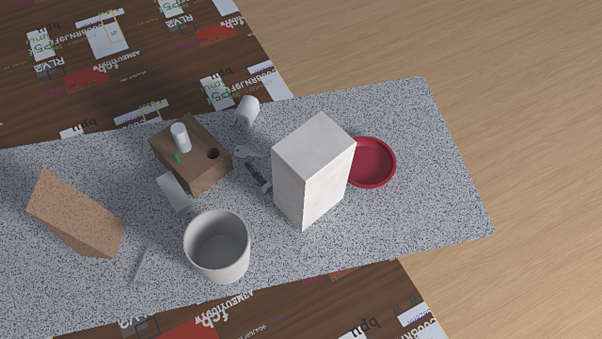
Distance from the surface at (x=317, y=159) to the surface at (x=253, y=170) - 15.3 cm
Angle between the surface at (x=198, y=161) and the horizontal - 0°
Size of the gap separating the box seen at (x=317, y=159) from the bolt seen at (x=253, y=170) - 1.4 cm
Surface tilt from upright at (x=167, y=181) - 90°
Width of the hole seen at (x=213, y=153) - 1.6 cm
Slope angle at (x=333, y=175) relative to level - 90°
